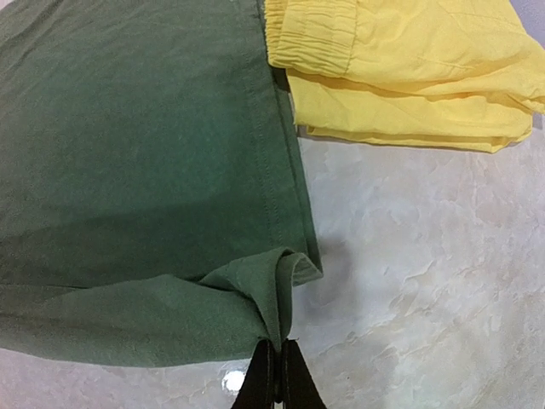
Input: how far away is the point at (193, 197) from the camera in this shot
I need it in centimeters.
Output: approx. 19.3 cm
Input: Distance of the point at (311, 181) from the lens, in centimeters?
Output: approx. 19.7 cm
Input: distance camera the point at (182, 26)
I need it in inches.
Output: approx. 8.1 in
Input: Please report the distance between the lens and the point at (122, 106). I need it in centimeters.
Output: approx. 19.9 cm
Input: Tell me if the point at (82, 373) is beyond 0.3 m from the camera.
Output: no
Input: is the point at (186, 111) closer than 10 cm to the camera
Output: no
